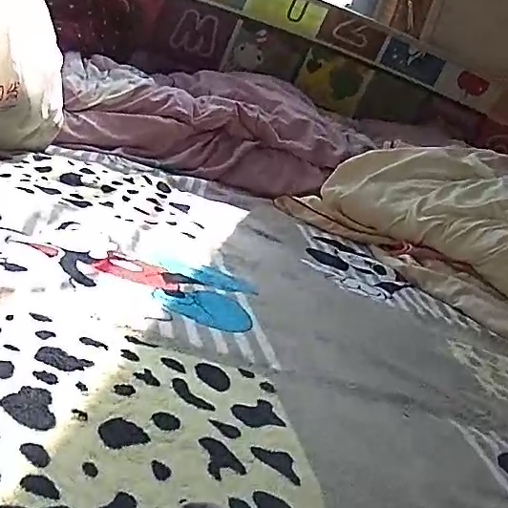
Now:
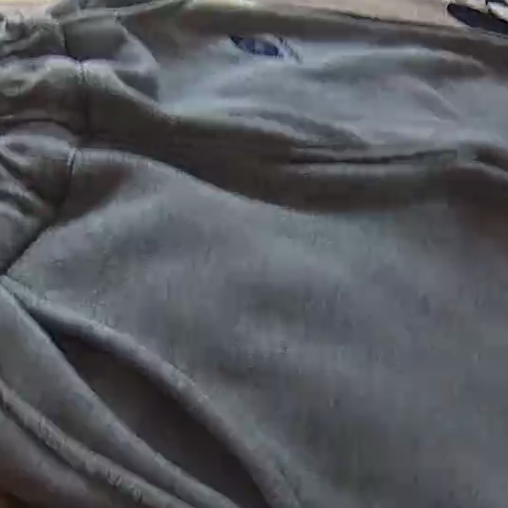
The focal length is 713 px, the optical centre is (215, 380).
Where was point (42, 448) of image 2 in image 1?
out of view
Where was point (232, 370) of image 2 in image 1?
out of view
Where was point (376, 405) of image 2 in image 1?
out of view
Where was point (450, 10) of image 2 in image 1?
out of view
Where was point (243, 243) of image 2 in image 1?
out of view
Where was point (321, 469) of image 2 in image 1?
out of view
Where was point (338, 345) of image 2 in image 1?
out of view
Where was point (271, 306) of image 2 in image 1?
out of view
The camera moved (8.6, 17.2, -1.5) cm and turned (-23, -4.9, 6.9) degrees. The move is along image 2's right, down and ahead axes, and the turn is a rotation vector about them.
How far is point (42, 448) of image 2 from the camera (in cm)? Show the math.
Same point in image 1: out of view, so can't triangulate
Estimated depth: about 14.7 cm
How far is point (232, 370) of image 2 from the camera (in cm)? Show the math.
Same point in image 1: out of view, so can't triangulate
Estimated depth: about 17.4 cm
